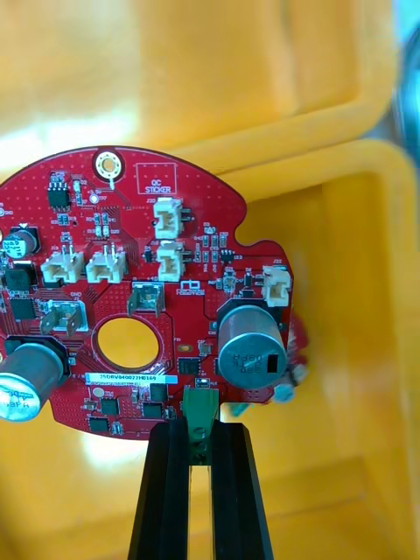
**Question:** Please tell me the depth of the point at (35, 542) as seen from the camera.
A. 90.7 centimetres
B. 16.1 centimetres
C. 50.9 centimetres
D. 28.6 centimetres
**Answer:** D

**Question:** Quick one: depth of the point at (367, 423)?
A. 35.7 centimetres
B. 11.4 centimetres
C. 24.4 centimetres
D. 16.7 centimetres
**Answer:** C

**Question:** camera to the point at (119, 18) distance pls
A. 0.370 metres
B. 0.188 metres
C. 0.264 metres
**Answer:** B

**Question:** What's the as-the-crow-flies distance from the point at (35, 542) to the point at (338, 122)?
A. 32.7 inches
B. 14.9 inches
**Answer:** B

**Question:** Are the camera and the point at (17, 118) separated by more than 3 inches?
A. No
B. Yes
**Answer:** B

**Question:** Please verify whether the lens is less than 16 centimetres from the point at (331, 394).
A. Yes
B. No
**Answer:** B

